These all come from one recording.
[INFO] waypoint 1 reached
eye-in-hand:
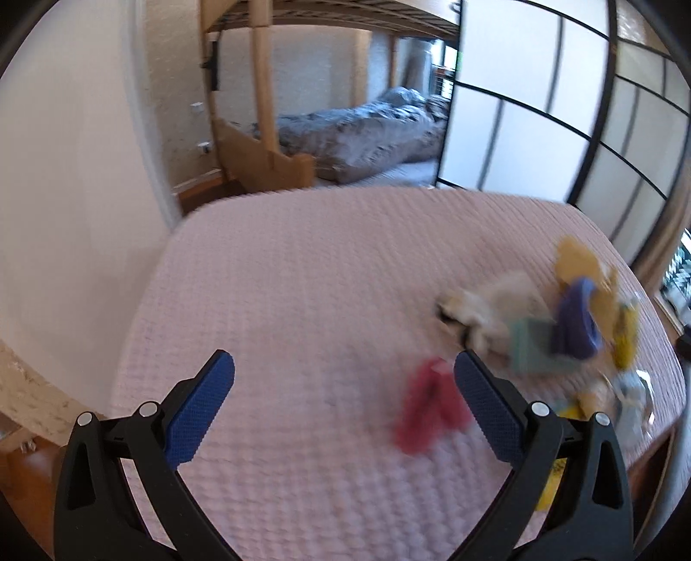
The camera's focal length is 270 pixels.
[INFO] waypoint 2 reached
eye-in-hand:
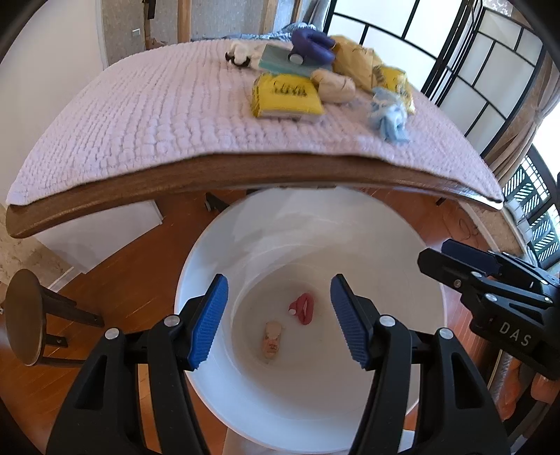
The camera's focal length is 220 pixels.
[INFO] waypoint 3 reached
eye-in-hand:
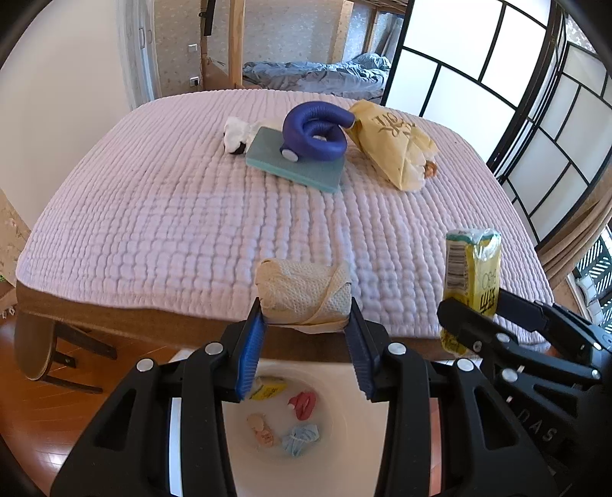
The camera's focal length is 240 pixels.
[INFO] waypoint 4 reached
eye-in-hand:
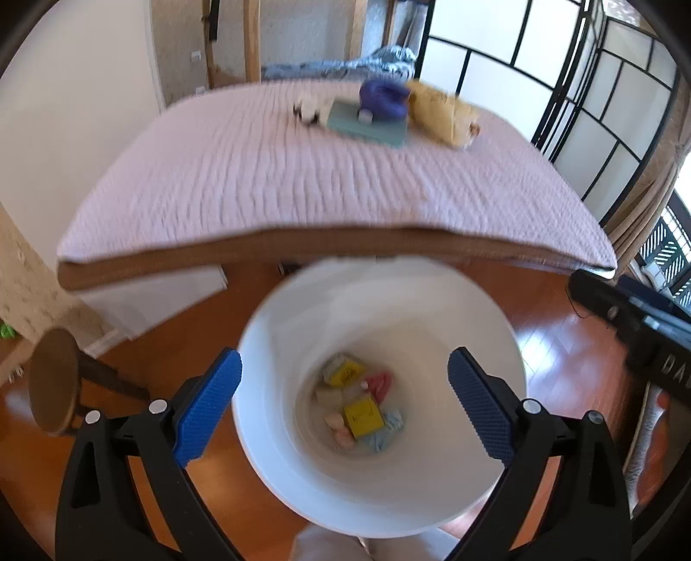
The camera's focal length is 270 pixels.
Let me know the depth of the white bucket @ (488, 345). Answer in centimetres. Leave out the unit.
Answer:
25
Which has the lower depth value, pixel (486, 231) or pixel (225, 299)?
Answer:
pixel (486, 231)
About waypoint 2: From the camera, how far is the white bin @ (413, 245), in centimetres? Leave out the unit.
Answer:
21
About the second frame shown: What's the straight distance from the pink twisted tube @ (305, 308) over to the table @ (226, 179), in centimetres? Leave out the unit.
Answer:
33
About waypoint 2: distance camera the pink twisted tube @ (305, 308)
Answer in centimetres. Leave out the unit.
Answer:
39
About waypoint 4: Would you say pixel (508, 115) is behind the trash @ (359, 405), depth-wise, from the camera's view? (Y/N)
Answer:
Y.
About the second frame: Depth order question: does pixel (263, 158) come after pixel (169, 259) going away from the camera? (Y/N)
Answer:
N.
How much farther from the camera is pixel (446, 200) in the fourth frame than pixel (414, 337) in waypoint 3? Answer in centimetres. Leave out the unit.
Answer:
7
